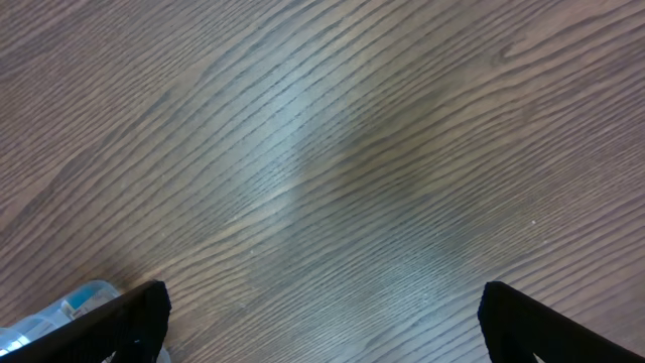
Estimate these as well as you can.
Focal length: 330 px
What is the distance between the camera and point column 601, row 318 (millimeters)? about 293 millimeters
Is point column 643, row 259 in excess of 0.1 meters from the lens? yes
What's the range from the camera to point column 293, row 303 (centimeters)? about 30.0 centimeters
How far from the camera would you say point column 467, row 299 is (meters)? about 0.294 meters
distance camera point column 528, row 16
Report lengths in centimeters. about 24.8 centimeters
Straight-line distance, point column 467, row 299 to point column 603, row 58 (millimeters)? about 224 millimeters
